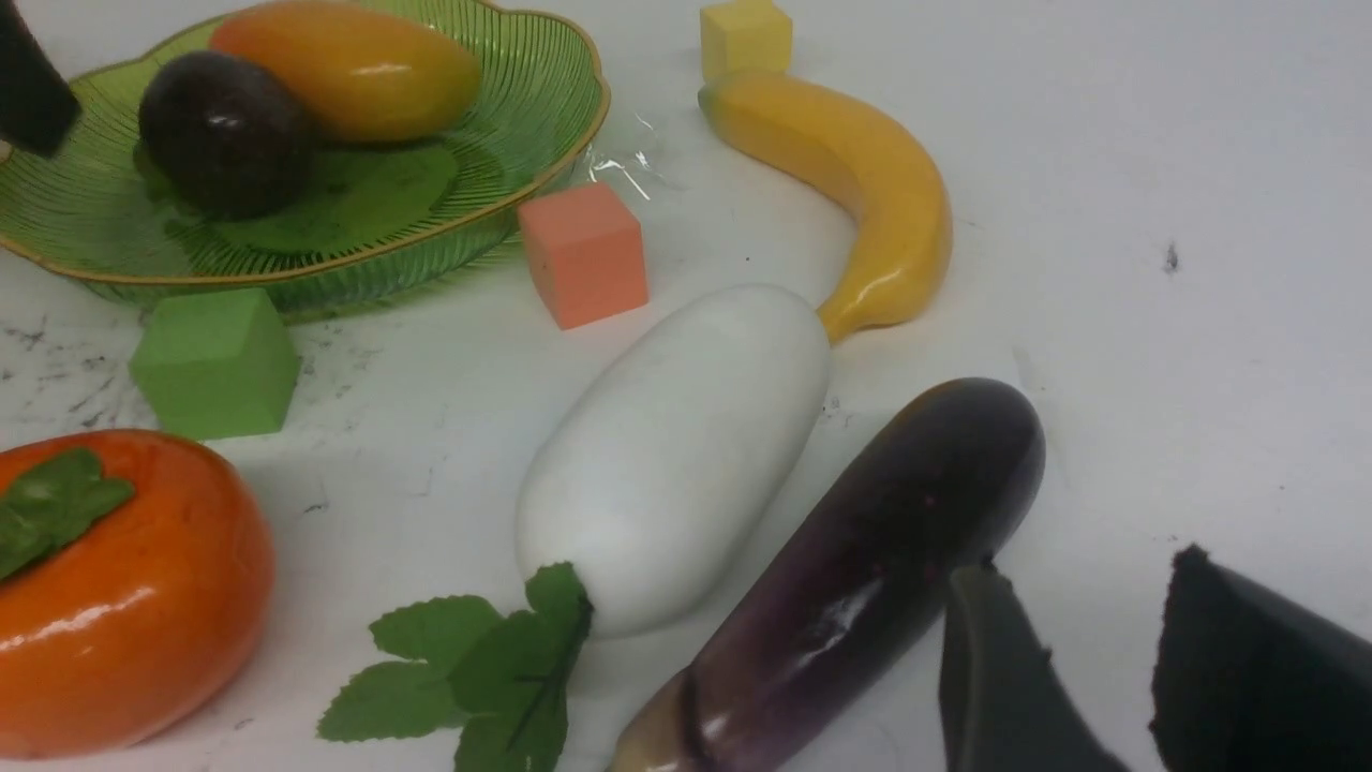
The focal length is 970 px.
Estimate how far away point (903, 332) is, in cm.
34.0
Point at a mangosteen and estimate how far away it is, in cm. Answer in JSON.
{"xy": [219, 130], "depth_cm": 37.4}
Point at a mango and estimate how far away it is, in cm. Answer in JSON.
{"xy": [343, 70], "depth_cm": 39.7}
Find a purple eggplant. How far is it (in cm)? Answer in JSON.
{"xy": [858, 580], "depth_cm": 22.3}
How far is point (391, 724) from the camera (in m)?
0.23
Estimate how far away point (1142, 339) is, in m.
0.33
